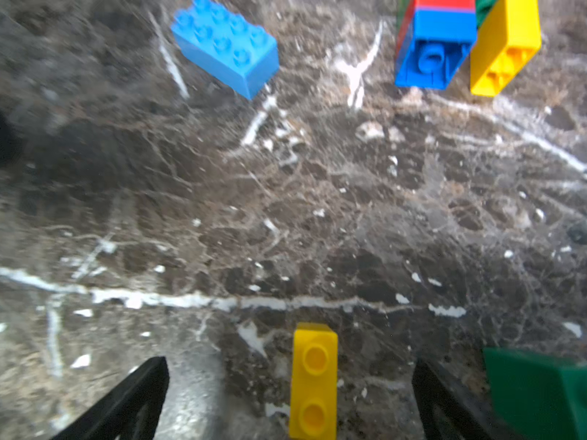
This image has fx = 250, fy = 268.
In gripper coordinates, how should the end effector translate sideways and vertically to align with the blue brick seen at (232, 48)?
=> left by 36mm; up by 111mm
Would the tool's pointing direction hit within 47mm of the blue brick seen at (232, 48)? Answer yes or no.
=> no
